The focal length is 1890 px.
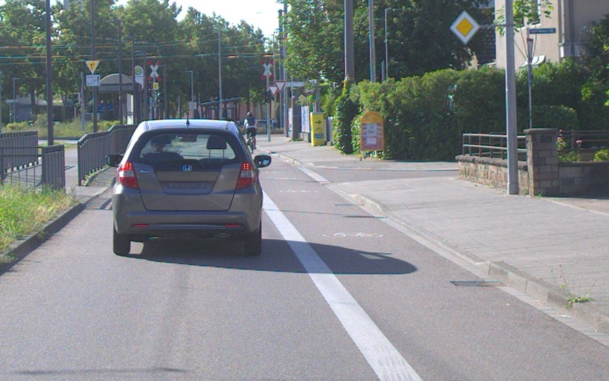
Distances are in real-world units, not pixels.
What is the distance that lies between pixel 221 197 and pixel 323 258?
1488 mm

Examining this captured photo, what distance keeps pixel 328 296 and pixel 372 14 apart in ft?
184

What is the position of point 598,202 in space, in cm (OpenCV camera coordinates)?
(445, 18, 2889)

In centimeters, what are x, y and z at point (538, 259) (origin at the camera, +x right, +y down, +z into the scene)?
(234, 68, 1901)

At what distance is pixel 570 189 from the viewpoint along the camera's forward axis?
3123cm

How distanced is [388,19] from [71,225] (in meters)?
46.9

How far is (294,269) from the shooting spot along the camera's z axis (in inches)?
762

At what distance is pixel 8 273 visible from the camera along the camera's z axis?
18160mm

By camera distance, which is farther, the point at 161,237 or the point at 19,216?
the point at 19,216

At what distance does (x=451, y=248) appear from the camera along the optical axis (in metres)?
22.6

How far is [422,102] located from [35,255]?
36.1 m

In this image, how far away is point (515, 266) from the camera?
61.0ft

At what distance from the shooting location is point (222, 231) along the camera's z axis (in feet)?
65.9

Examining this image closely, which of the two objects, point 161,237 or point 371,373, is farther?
point 161,237

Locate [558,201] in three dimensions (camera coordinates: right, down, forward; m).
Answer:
(3.91, 0.17, 29.38)

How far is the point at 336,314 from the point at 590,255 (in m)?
5.20

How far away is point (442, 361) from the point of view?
1221 cm

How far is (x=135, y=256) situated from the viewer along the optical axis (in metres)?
20.4

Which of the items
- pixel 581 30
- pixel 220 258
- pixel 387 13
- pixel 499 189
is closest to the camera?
pixel 220 258

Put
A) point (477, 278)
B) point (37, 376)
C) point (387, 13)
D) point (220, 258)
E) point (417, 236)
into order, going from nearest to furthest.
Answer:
point (37, 376), point (477, 278), point (220, 258), point (417, 236), point (387, 13)

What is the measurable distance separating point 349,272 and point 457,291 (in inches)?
79.5

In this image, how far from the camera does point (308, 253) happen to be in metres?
21.2
